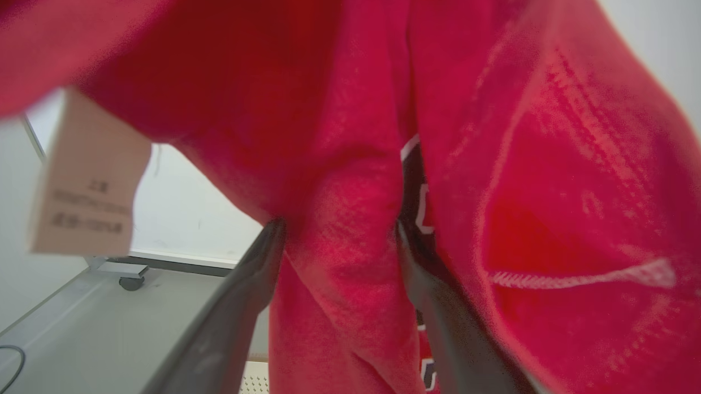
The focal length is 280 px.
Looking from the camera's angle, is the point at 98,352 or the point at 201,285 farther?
the point at 201,285

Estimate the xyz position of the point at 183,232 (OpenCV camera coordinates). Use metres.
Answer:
(-0.470, 0.099, 0.772)

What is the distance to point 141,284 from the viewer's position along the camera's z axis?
78.7cm

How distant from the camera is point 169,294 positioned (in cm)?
76.0

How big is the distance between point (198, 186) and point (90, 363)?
472mm

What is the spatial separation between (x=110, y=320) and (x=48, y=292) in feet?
0.540

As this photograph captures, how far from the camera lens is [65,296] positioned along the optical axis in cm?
70.7

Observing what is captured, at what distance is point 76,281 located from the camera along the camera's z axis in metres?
0.727

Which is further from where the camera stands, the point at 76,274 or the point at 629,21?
the point at 76,274

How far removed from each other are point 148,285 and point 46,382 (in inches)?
12.05

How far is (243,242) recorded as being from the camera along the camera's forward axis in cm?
74.0

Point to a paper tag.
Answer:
[84, 186]

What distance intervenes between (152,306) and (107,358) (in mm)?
154

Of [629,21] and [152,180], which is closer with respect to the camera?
[629,21]

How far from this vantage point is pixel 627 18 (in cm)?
39.2

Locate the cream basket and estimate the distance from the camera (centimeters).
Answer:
(254, 385), 45.1 centimeters

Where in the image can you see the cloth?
(338, 164)

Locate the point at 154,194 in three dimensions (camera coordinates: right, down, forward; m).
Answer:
(-0.522, -0.008, 0.736)

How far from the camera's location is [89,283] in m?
0.765

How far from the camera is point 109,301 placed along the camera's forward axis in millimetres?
747
